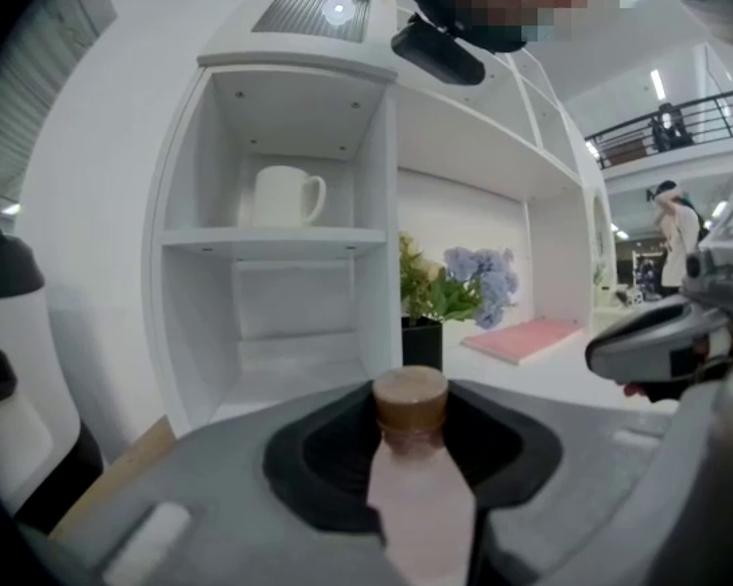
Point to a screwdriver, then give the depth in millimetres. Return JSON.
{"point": null, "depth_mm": null}
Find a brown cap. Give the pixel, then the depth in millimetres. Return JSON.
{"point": [411, 403], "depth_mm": 84}
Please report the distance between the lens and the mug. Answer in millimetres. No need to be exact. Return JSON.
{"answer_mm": 234}
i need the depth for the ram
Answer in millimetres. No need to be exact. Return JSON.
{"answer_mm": null}
